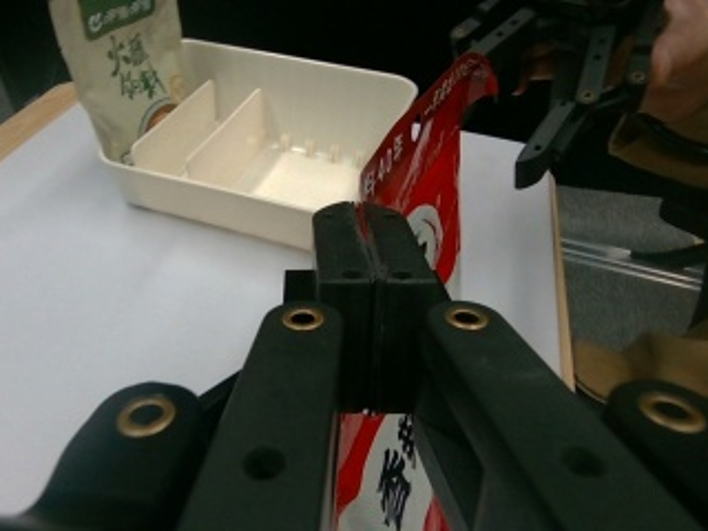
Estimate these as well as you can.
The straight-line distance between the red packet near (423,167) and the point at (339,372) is 10.4 centimetres.
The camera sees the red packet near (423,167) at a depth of 15.7 centimetres.
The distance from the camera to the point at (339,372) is 6.8 centimetres.
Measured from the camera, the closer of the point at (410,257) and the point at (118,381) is the point at (410,257).
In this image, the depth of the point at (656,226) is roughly 158.7 centimetres.
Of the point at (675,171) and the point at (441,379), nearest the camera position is the point at (441,379).
